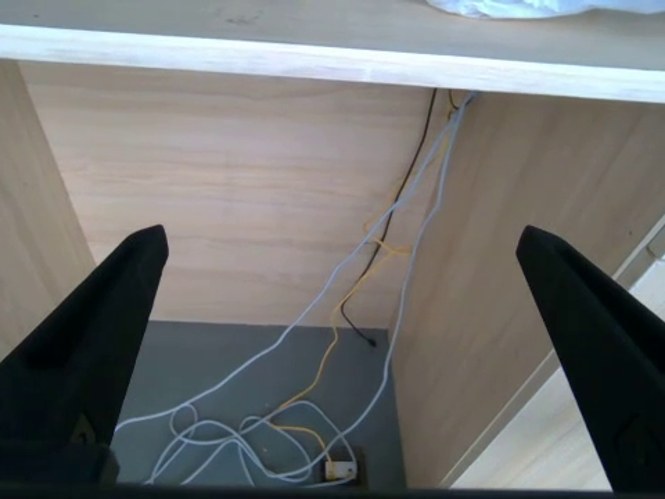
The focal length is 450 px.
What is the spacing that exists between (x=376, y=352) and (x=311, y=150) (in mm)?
560

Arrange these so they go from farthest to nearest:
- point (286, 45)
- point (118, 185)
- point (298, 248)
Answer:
point (298, 248) → point (118, 185) → point (286, 45)

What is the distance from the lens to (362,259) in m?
1.011

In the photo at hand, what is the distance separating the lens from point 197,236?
96.4 centimetres

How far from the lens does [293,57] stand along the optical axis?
0.224 metres

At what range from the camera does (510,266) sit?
0.569 meters

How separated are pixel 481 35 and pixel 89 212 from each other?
887mm

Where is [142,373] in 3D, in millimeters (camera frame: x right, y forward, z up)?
(-459, 1066, -298)

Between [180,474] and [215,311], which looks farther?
[215,311]

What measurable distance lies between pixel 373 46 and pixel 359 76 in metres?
0.016

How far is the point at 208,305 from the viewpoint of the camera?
3.713ft

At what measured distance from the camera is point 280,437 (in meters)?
0.991

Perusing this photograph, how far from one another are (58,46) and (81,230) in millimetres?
820

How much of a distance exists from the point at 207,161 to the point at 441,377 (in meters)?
0.567

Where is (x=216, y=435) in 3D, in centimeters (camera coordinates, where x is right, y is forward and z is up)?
(-25.5, 98.2, -41.0)

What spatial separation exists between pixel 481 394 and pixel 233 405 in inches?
23.94

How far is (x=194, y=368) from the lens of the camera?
1.074 metres

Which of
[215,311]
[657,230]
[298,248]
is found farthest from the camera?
[215,311]

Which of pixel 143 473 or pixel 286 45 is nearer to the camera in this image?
pixel 286 45

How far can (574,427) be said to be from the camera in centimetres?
55.9

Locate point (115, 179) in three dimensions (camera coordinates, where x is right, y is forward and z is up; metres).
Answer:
(-0.418, 0.856, 0.134)

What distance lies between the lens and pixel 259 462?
957 mm

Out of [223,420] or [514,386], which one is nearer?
[514,386]
